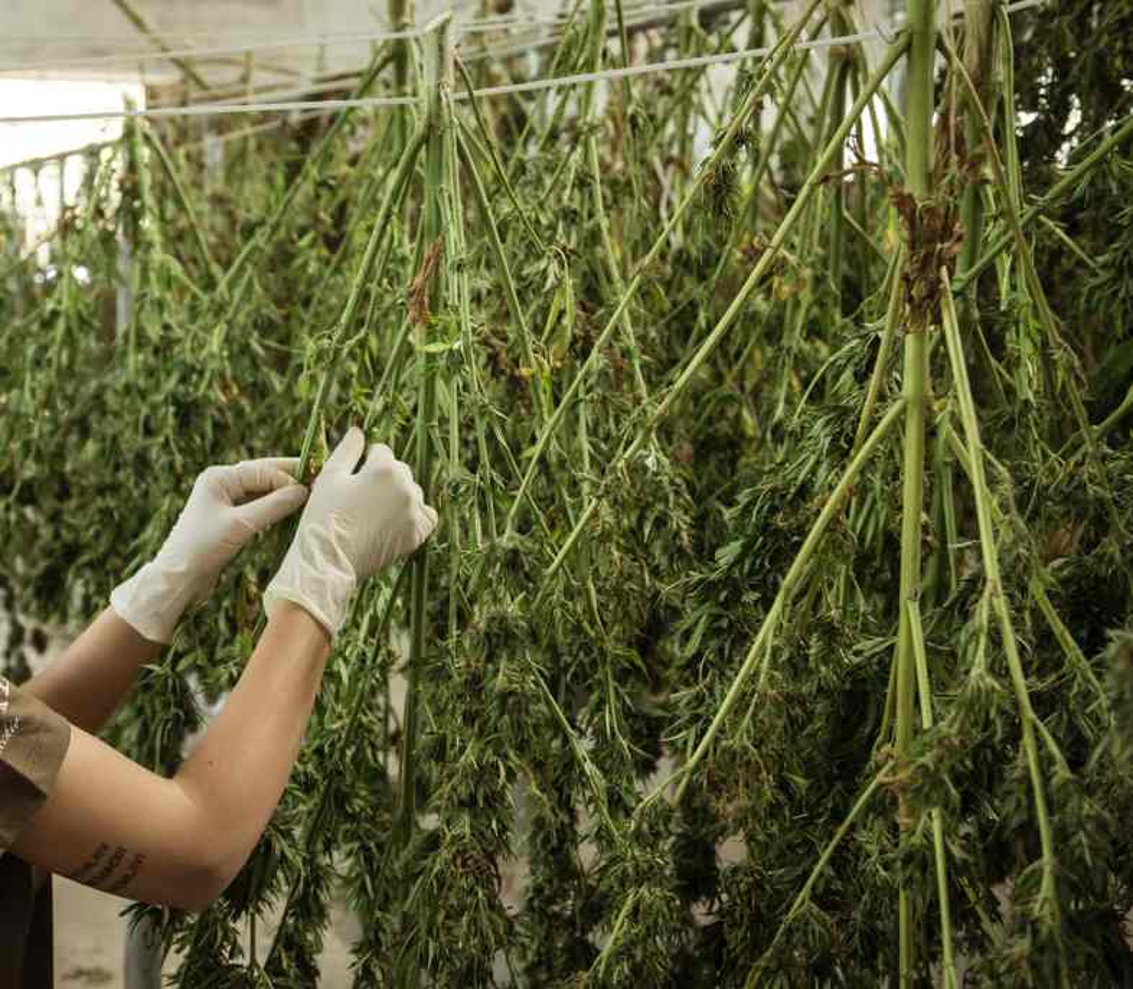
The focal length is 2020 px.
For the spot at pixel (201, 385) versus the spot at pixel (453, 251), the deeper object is the spot at pixel (201, 385).
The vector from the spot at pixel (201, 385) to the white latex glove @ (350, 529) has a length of 0.59 m.
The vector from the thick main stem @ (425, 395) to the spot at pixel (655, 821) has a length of 0.40 m.
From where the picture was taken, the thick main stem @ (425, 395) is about 1.61 m away.
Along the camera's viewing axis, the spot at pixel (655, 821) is 1.43 m out.
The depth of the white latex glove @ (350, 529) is 1.56 m.
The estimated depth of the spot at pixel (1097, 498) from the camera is 1.40 m.
